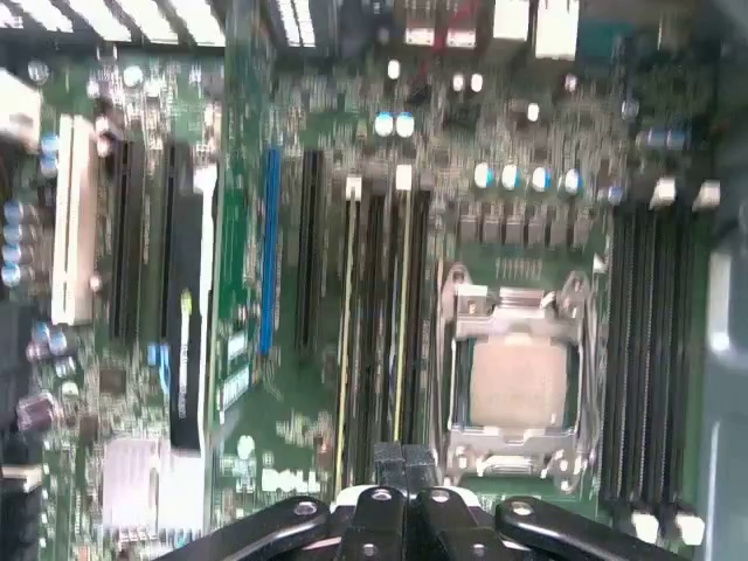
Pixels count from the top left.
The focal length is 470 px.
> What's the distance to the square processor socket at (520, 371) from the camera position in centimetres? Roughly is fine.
21 centimeters
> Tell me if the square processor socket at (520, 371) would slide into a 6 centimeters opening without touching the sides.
yes
